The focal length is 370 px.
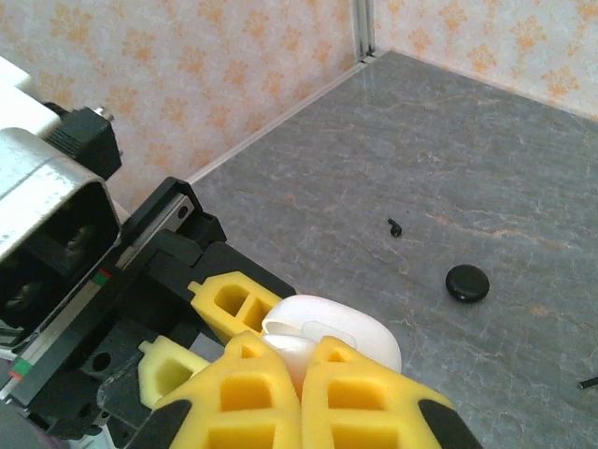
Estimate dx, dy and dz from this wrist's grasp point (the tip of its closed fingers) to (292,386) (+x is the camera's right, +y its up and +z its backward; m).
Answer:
(-0.002, 0.005, 0.026)

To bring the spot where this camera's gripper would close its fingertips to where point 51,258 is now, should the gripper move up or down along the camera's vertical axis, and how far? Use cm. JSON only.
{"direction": "up", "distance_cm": 2.6}

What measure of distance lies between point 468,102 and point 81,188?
712mm

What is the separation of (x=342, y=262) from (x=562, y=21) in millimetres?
489

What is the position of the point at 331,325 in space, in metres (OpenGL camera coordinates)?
(0.009, -0.032, -0.110)

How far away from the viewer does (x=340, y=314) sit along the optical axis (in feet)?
0.368

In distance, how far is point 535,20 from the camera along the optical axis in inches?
22.39

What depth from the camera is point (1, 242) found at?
0.071 meters

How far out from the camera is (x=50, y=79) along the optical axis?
53.3cm

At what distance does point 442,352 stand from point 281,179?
1.227 ft

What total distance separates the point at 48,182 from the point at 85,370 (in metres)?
0.069

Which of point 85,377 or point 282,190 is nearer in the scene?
point 85,377

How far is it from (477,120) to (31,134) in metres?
0.677

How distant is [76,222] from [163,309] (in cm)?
6.9

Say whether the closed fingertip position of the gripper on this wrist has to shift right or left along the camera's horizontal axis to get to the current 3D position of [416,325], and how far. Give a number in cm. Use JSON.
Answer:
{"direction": "right", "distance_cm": 13.7}

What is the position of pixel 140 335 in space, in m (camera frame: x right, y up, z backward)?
(-0.054, -0.038, -0.121)

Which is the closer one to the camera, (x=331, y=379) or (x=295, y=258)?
(x=331, y=379)

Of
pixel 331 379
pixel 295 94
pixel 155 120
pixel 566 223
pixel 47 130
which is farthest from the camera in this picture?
pixel 295 94

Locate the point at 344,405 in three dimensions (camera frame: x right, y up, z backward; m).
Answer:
(0.008, -0.037, -0.072)

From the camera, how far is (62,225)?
8.6 centimetres

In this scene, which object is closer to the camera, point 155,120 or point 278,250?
point 278,250

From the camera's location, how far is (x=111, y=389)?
111 millimetres

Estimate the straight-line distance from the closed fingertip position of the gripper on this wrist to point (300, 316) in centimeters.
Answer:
2.1

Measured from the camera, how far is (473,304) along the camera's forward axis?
0.441 metres

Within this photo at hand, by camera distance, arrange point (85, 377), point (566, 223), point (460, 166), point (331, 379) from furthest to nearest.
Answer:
point (460, 166) > point (566, 223) > point (85, 377) > point (331, 379)

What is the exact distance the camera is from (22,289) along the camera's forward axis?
8.8cm

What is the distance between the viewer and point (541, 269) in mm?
449
